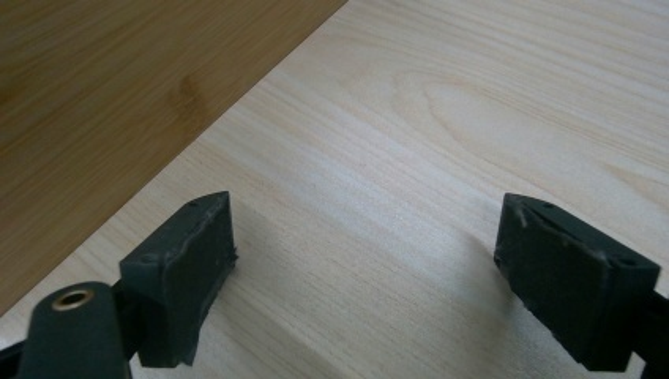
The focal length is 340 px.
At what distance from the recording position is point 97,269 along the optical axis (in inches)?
3.98

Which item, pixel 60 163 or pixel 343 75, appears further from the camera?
pixel 343 75

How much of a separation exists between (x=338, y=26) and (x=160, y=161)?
0.322ft

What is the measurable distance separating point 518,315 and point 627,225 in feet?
0.162

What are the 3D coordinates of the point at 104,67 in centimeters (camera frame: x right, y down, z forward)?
(-5.7, -3.1, 8.4)

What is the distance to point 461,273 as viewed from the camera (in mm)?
101

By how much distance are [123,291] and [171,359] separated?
0.015 metres

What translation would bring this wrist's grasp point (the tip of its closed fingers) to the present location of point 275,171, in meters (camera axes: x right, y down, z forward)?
(-0.029, -0.015, 0.006)

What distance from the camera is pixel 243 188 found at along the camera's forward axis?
11.5cm

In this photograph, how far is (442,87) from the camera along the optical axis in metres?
0.137

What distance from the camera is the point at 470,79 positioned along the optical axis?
14.0 cm

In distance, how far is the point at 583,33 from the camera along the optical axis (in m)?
0.153

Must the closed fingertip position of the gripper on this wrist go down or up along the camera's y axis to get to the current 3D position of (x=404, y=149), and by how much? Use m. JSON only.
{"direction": "up", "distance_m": 0.023}

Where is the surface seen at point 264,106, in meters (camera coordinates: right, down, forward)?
(-0.027, -0.032, 0.132)

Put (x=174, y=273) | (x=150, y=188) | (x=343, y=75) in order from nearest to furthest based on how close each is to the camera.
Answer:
1. (x=174, y=273)
2. (x=150, y=188)
3. (x=343, y=75)

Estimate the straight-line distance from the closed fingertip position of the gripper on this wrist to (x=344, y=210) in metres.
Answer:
0.006

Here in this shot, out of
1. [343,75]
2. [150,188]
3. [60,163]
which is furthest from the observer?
[343,75]

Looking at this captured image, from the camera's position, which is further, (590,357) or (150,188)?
(150,188)

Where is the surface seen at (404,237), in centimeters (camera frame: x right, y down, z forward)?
(2.2, 1.5, 10.6)

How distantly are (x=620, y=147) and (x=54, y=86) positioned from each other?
0.173 m

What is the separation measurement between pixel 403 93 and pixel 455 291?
77 mm

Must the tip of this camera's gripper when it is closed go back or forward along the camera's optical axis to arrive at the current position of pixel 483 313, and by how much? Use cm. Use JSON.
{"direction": "back", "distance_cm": 1.7}

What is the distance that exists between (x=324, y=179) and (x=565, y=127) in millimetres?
93

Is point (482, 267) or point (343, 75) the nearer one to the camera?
point (482, 267)

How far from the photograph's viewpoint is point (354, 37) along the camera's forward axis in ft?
0.500

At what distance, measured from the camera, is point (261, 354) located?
0.090m

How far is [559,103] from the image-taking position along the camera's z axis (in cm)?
13.3
